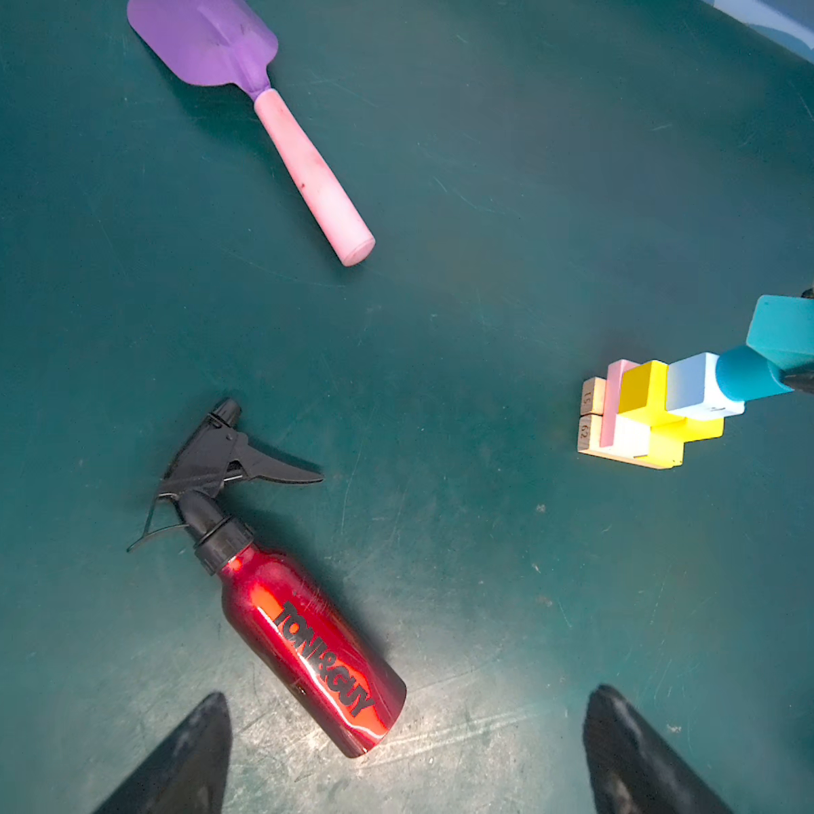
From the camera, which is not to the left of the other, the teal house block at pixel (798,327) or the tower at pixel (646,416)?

the teal house block

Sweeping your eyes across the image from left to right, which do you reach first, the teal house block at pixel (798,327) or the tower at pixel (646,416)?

the tower

